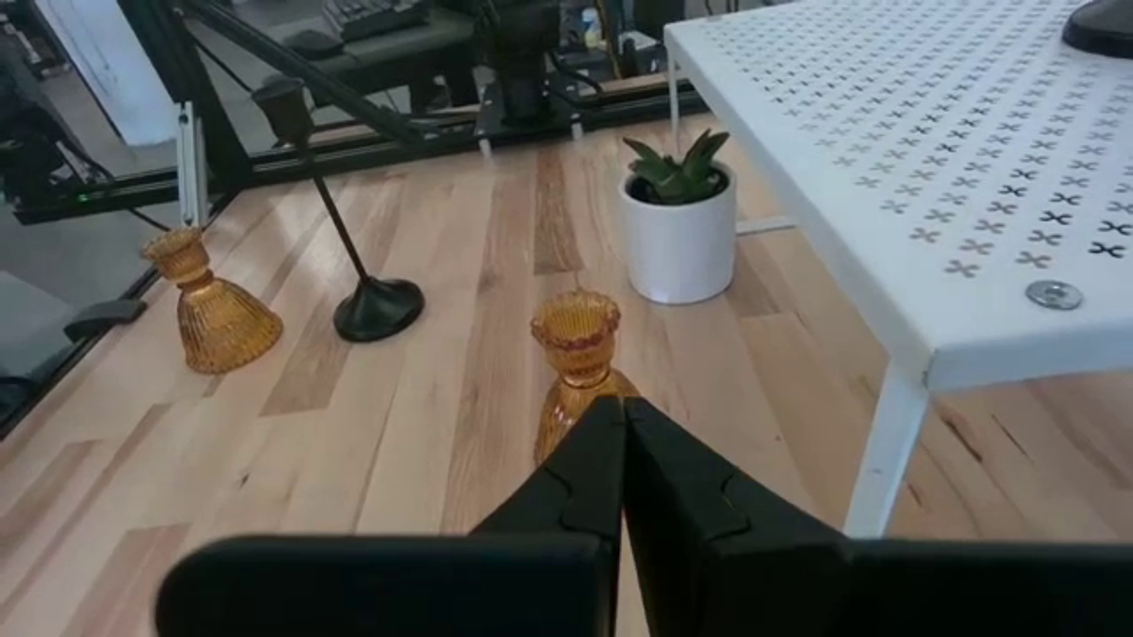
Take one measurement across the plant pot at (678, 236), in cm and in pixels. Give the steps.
True size ≈ 7.0 cm
Edges: (624, 239), (733, 231)
Size in pixels = √((733 - 624)² + (239 - 231)²) = 109 px
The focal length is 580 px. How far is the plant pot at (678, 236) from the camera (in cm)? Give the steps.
Distance from the camera = focal length · true size / size in pixels = 580 · 7.0 / 109 = 37.2 cm
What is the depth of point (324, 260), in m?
0.51
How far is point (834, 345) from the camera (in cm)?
33.5
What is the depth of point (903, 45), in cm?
26.7
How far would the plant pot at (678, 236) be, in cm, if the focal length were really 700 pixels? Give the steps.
Distance from the camera = focal length · true size / size in pixels = 700 · 7.0 / 109 = 45.0 cm
